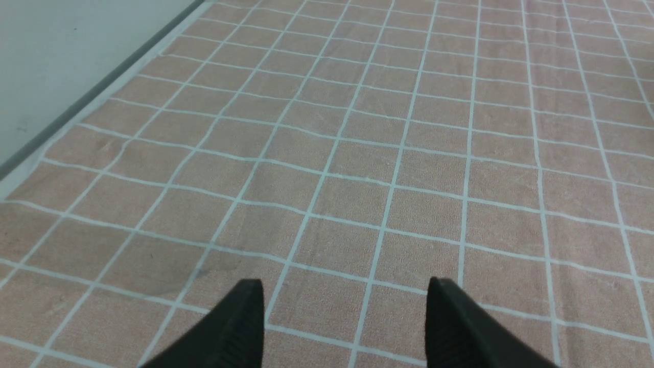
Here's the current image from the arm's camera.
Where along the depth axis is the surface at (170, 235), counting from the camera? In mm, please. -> 273 mm
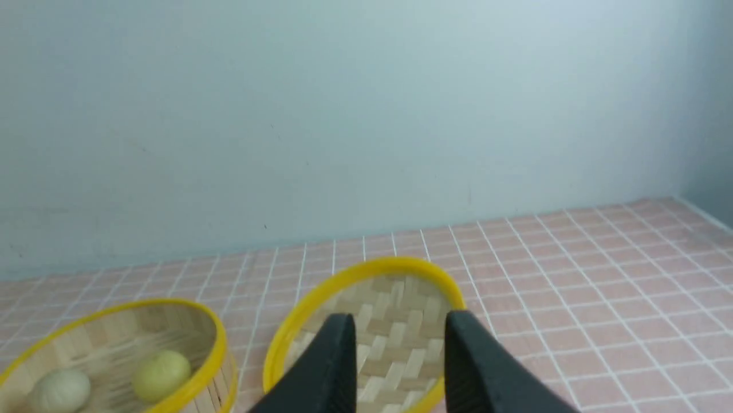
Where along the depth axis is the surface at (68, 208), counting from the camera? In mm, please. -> 823 mm
